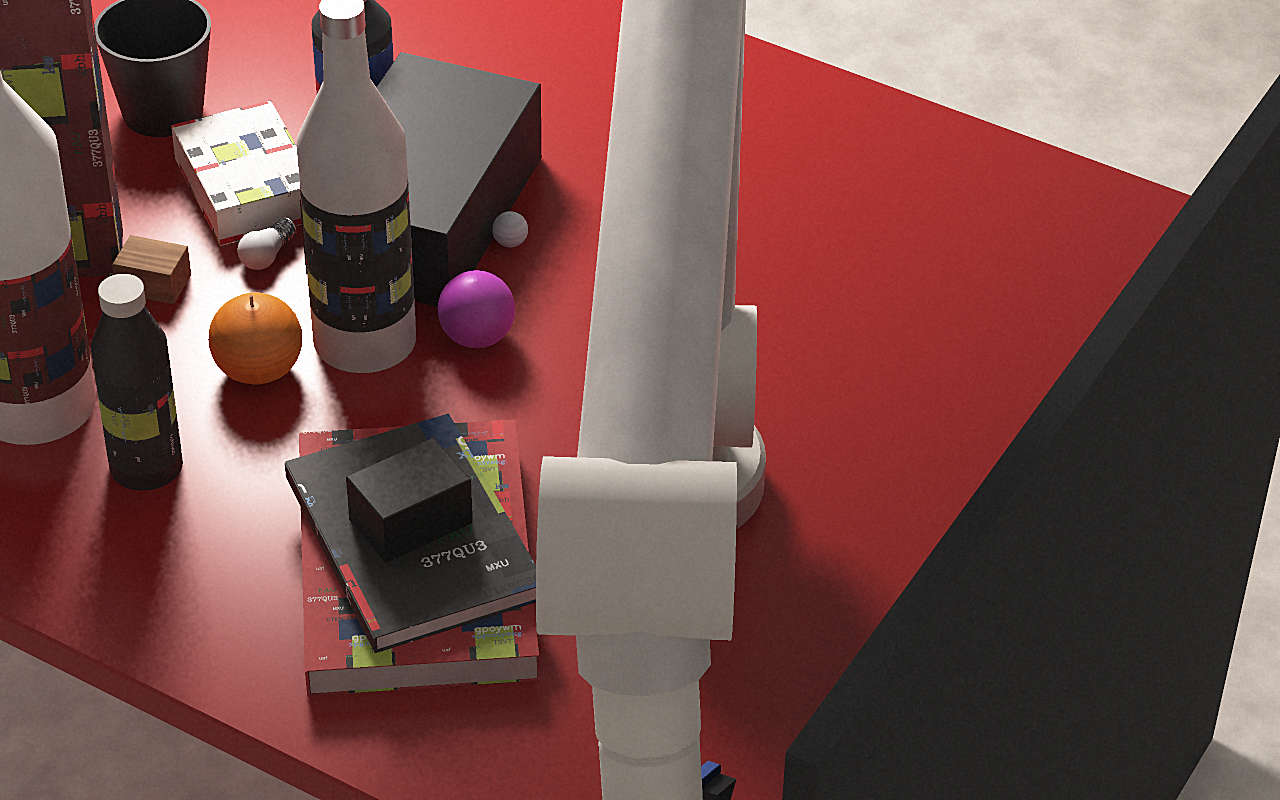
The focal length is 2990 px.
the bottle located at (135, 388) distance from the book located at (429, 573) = 0.24 m
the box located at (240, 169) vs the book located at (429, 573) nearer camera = the book
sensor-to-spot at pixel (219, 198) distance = 2.27 m
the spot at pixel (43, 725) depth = 2.72 m
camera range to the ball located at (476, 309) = 2.16 m
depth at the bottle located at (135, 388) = 2.03 m
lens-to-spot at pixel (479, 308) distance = 2.16 m
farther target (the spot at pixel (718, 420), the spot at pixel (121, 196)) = the spot at pixel (121, 196)
